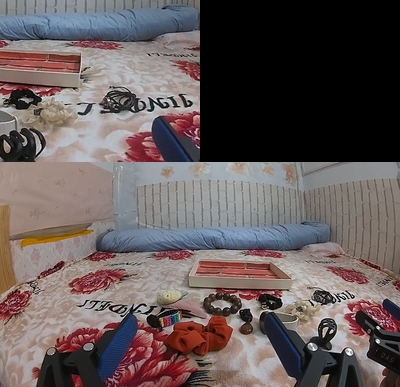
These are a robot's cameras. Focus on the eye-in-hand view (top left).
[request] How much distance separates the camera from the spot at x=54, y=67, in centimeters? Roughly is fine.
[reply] 56 centimeters.
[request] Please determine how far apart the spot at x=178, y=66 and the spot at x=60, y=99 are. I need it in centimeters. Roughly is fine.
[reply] 48 centimeters.
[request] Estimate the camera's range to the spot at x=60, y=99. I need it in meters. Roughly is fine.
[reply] 0.38 meters.
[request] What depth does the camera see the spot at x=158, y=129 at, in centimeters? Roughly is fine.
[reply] 11 centimeters.
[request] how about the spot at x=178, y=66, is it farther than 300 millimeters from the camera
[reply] Yes.
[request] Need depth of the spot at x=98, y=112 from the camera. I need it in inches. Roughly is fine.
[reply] 13 inches.
